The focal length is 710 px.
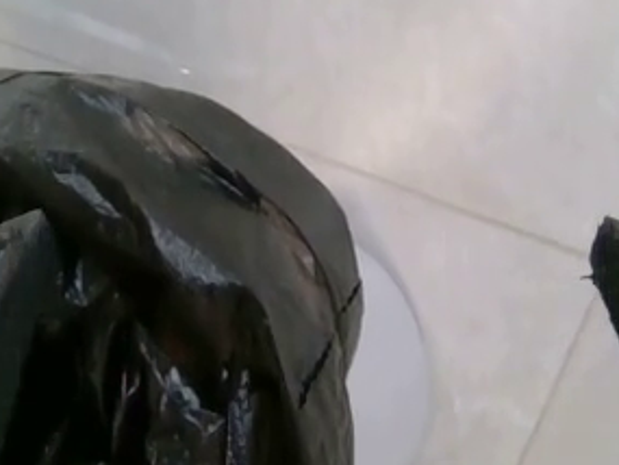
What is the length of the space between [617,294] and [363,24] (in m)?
0.318

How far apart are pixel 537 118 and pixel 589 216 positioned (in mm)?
61

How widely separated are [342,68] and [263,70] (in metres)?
0.049

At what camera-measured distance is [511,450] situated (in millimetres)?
394

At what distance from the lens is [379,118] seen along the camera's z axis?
0.430 meters

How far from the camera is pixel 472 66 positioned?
412 millimetres

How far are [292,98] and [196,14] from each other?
0.085 metres

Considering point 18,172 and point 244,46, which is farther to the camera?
point 244,46

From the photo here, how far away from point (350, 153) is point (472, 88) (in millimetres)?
79

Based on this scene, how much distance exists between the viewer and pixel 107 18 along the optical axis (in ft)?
1.569

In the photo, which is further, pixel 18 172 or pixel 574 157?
pixel 574 157

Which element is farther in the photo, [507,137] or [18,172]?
[507,137]

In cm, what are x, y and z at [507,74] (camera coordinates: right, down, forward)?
(11.0, -8.7, 40.5)

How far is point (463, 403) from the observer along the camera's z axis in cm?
40.6

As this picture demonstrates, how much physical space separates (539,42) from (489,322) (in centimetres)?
15.7

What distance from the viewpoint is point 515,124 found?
0.402 m

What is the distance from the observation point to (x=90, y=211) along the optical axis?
0.164 metres

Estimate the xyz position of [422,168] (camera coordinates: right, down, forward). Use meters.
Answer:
(0.066, -0.037, 0.421)

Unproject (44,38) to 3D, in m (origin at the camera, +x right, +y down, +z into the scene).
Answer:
(-0.188, -0.137, 0.498)

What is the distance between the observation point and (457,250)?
412 mm

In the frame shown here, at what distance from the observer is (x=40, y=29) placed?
50.1cm
